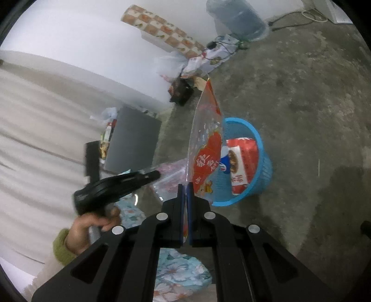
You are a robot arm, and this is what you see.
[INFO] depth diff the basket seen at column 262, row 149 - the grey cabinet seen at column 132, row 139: -833 mm.
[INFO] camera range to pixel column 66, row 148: 1017 mm.
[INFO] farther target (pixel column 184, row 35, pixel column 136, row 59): Pixel column 136, row 59.
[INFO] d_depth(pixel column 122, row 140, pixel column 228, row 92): 346 mm.
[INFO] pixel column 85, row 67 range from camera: 756 mm.
